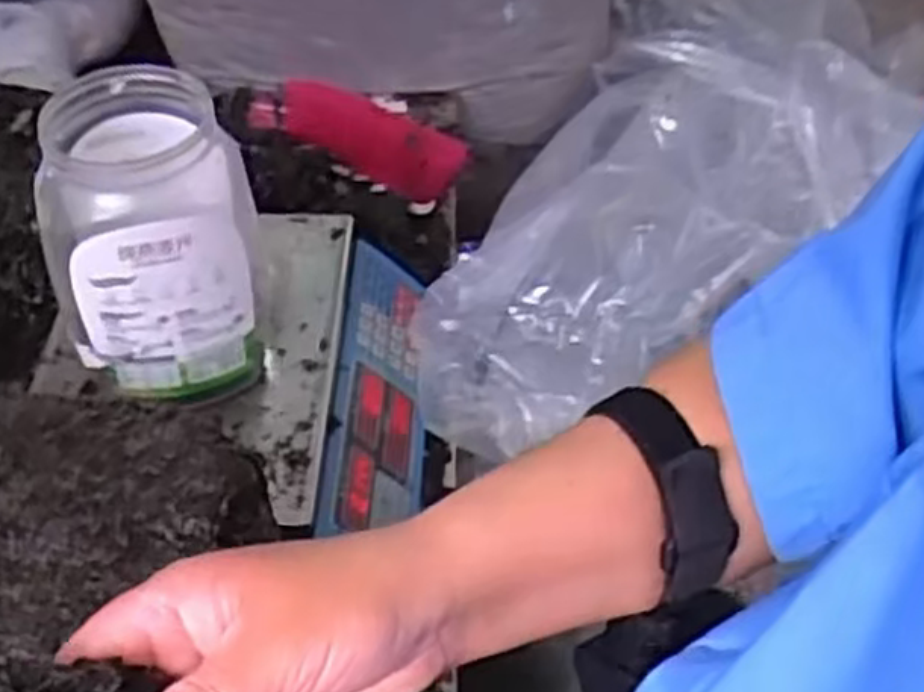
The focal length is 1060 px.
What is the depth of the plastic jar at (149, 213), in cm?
72.5
